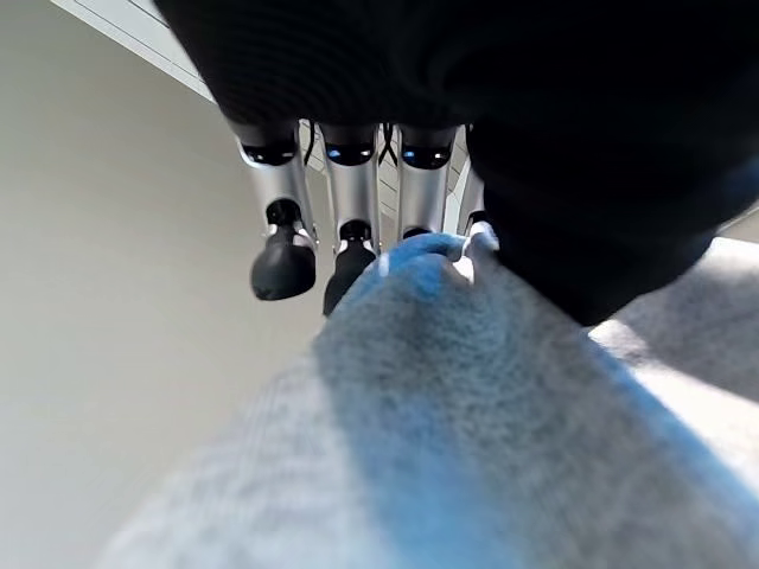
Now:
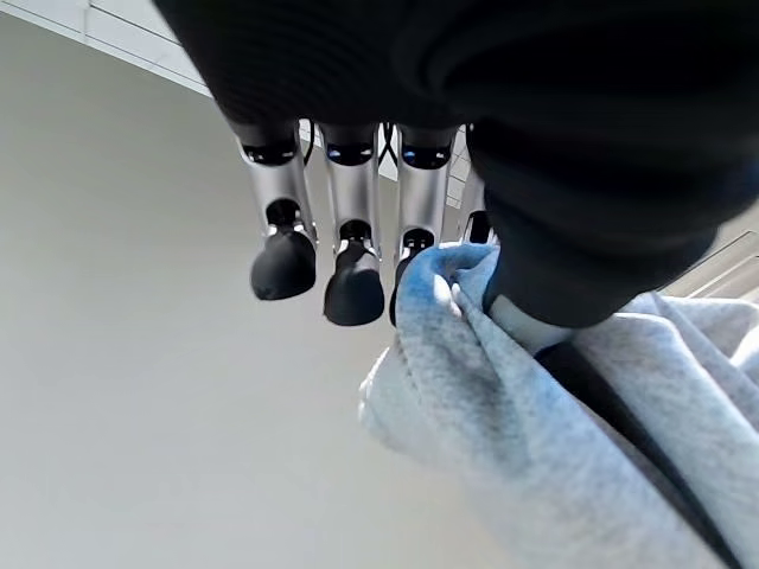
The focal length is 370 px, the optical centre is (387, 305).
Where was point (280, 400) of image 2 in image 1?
[30, 385]
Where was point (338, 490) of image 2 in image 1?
[111, 493]
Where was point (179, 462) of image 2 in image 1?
out of view
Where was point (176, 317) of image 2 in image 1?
out of view
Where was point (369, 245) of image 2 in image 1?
on the gripper
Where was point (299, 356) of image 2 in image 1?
[70, 328]
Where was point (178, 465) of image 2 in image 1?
out of view
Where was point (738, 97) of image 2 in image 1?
on the gripper
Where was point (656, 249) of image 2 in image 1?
on the gripper
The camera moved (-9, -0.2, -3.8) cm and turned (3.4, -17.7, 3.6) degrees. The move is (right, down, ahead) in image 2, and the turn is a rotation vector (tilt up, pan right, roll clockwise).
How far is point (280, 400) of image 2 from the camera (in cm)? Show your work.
In image 1: (30, 385)
Lens distortion: small
Without the rotation = (30, 385) rotated by (-3.4, 17.7, -3.6) degrees = (206, 405)
Shift in x = 206 − 280 = -74 px
Pixels from centre = 206 − 387 = -181 px
Depth = (focal length × move right − pixels from centre × move ahead) / shift = (370 × (-9) − (-181) × (-3.8)) / (-74) = (-3330 − 687.8) / (-74) = -4017.8 / (-74) = 54.3 cm
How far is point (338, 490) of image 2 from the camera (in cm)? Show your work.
In image 1: (111, 493)
Lens distortion: small
Without the rotation = (111, 493) rotated by (-3.4, 17.7, -3.6) degrees = (265, 502)
Shift in x = 265 − 338 = -73 px
Pixels from centre = 265 − 387 = -122 px
Depth = (focal length × move right − pixels from centre × move ahead) / shift = (370 × (-9) − (-122) × (-3.8)) / (-73) = (-3330 − 463.6) / (-73) = -3793.6 / (-73) = 52.0 cm
